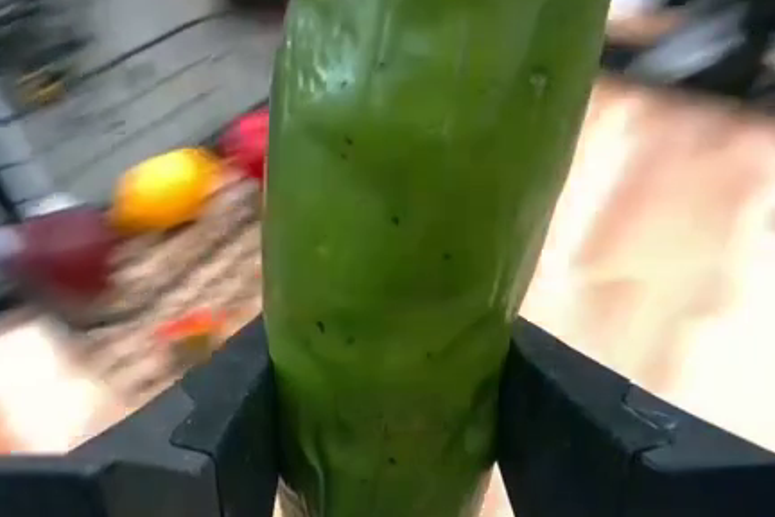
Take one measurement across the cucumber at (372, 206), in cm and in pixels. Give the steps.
Physical size ≈ 3.9 cm
Opposite edges: (268, 182), (540, 246)
Size in the image = √((540 - 268)² + (246 - 182)²) = 279 px
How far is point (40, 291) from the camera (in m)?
0.389
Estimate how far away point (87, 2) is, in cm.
350.2
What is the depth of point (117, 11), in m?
3.325
